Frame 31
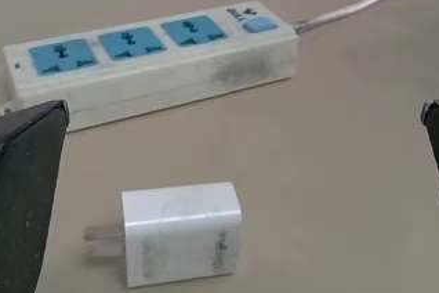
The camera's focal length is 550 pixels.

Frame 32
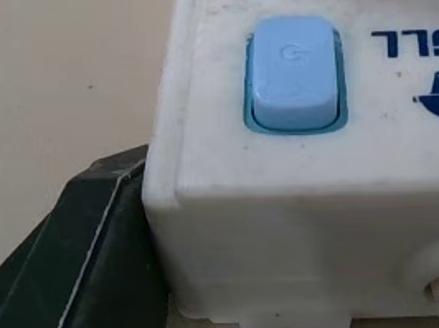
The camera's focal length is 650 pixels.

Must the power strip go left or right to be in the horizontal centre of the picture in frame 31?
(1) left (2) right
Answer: 2
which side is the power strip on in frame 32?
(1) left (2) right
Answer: 2
